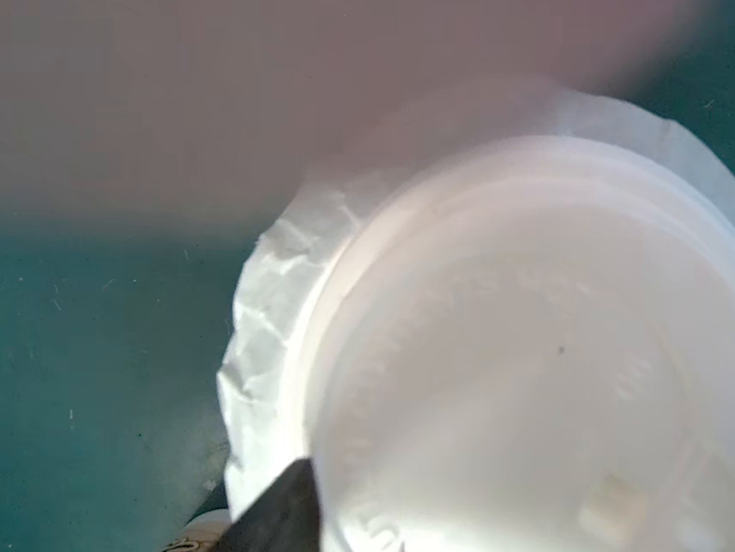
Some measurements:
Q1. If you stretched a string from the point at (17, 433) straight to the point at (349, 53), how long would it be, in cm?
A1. ~24.9 cm

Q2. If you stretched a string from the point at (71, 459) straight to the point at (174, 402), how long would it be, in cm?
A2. ~6.2 cm

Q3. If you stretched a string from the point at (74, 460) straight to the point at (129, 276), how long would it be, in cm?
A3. ~9.3 cm

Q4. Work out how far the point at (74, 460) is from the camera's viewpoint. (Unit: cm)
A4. ~36.3 cm

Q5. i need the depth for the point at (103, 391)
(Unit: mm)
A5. ~351 mm

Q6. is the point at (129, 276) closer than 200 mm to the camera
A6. no

